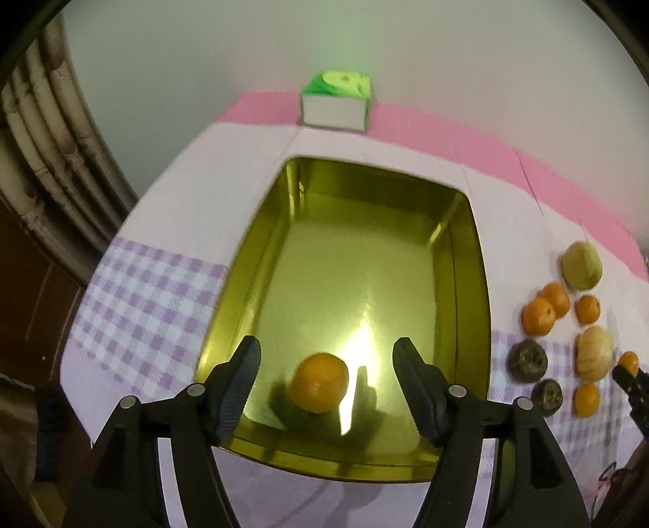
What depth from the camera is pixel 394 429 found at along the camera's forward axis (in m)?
0.15

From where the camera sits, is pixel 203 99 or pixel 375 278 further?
pixel 203 99

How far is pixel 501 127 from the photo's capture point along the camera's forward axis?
13.09 inches

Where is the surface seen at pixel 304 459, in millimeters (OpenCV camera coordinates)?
(-14, 129, 138)

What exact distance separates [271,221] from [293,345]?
10.7 cm

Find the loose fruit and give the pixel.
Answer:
(540, 315)

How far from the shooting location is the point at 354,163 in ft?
0.69

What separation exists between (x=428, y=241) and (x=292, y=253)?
133 mm

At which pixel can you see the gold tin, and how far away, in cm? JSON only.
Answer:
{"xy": [471, 293], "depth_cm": 17.5}

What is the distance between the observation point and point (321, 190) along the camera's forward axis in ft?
0.81

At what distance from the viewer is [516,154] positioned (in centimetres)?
35.0

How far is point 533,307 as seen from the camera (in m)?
0.18

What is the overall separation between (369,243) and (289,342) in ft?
0.37

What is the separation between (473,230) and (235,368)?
0.659ft

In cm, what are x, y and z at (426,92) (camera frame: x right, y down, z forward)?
(18.5, -33.0, 33.7)

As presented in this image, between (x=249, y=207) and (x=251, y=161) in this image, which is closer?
(x=249, y=207)

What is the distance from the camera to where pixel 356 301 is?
0.20m

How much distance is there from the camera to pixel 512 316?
196 mm

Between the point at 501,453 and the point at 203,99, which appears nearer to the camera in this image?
the point at 501,453
